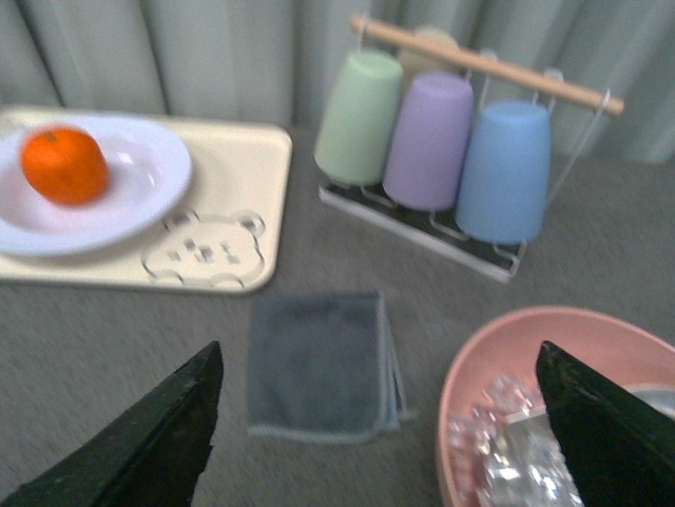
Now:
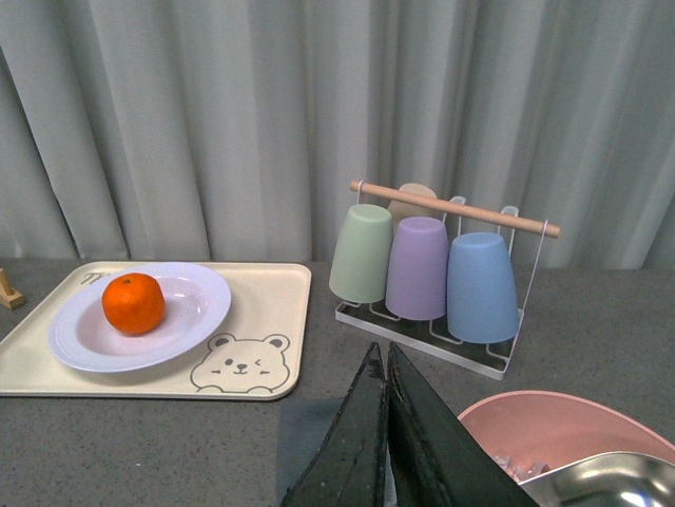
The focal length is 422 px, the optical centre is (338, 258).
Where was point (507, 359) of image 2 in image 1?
[516, 258]
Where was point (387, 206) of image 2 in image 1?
[397, 57]
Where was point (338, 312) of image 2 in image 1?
[322, 190]
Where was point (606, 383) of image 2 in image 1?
[619, 291]
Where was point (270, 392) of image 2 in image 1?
[241, 285]
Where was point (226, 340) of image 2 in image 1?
[186, 218]
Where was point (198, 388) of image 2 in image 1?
[153, 275]
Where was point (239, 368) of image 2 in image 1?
[203, 253]
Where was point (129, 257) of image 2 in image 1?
[60, 103]
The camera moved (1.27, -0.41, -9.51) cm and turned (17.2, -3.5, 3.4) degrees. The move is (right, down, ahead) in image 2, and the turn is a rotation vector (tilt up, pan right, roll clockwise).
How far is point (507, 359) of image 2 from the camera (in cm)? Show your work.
Match in image 1: (516, 258)
Lens distortion: small
Without the rotation = (516, 258) rotated by (-17.2, 3.5, -3.4) degrees = (560, 378)
Disparity in x = 560 - 507 = 53 px
Pixels from centre = 560 - 338 = 222 px
Depth = (focal length * move right - pixels from centre * move ahead) / disparity = (422 * 1.27 - 222 * (-9.51)) / 53 = (535.94 - (-2111.22)) / 53 = 2647.16 / 53 = 49.9 cm
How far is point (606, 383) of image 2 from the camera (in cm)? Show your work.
Match in image 1: (619, 291)
Lens distortion: small
Without the rotation = (619, 291) rotated by (-17.2, 3.5, -3.4) degrees = (685, 410)
Disparity in x = 685 - 606 = 79 px
Pixels from centre = 685 - 338 = 347 px
Depth = (focal length * move right - pixels from centre * move ahead) / disparity = (422 * 1.27 - 347 * (-9.51)) / 79 = (535.94 - (-3299.97)) / 79 = 3835.91 / 79 = 48.6 cm
